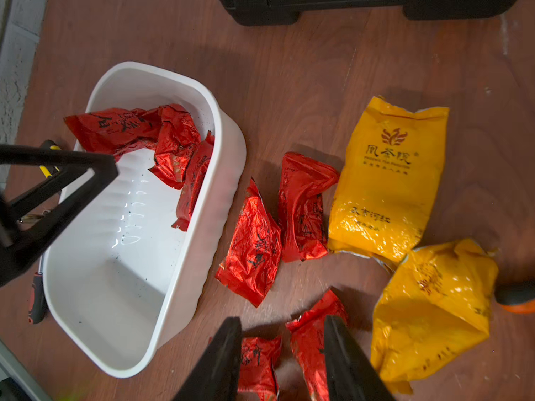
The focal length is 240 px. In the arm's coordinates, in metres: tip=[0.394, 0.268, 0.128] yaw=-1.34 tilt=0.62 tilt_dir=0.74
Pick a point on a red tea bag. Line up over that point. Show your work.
Red tea bag: at (246, 273)
Spot straight below the gripper: (331, 269)
Gap right in the image ≈ -0.074 m
Gap up in the image ≈ -0.006 m
Image right, in the arm's axes = (cos(yaw), sin(yaw)) = (cos(-1.34), sin(-1.34)) = (0.229, -0.973)
Image up, in the arm's axes = (-sin(yaw), cos(yaw)) = (0.973, 0.229)
Move = gap right × image right + gap up × image up = -0.074 × (0.229, -0.973) + (-0.006) × (0.973, 0.229) = (-0.023, 0.071) m
New position = tip + move = (0.394, 0.268) + (-0.023, 0.071) = (0.371, 0.339) m
Length of the move = √((-0.023)² + 0.071²) = 0.075 m
Lined up before moving (within 0.02 m)? 0.075 ≥ 0.02, so no
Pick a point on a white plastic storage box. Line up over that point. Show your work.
White plastic storage box: at (125, 268)
Spot straight below the gripper: (331, 269)
Gap right in the image ≈ -0.247 m
Gap up in the image ≈ -0.020 m
Image right, in the arm's axes = (cos(yaw), sin(yaw)) = (cos(-1.34), sin(-1.34)) = (0.229, -0.973)
Image up, in the arm's axes = (-sin(yaw), cos(yaw)) = (0.973, 0.229)
Move = gap right × image right + gap up × image up = -0.247 × (0.229, -0.973) + (-0.020) × (0.973, 0.229) = (-0.076, 0.236) m
New position = tip + move = (0.394, 0.268) + (-0.076, 0.236) = (0.318, 0.504) m
Length of the move = √((-0.076)² + 0.236²) = 0.248 m
Lined up before moving (within 0.02 m)? 0.248 ≥ 0.02, so no
